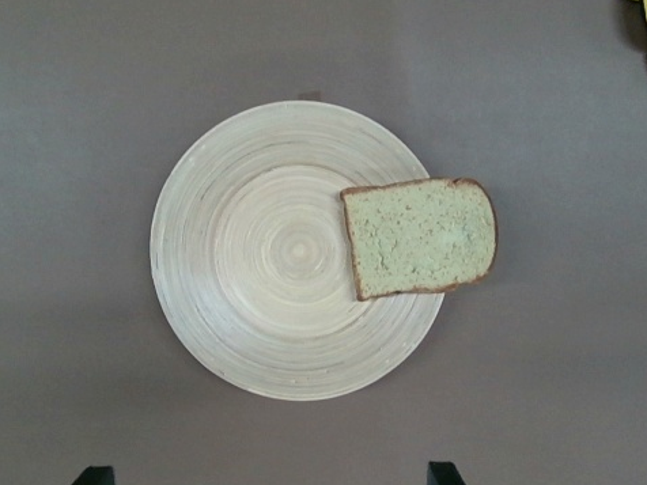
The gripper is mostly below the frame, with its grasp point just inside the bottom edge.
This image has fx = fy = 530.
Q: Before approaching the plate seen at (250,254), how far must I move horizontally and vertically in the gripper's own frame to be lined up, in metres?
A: 0.051 metres to the left and 0.049 metres up
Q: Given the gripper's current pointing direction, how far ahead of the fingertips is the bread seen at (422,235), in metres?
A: 0.355 metres
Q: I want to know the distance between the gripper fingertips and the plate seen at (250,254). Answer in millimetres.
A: 409 millimetres
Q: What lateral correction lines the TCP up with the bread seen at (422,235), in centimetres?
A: 12.1 centimetres to the right
